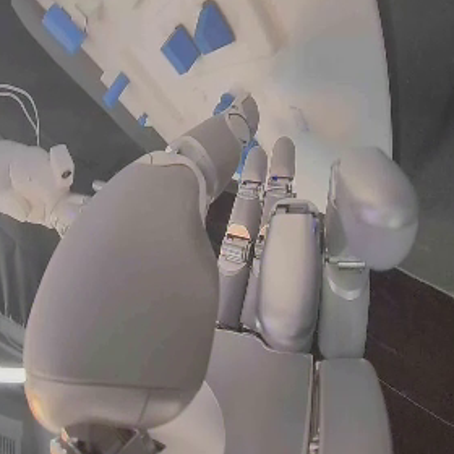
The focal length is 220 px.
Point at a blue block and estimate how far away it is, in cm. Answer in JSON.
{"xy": [180, 49], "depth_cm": 13.4}
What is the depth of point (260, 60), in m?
0.124
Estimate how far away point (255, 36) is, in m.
0.103
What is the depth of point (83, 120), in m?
1.019
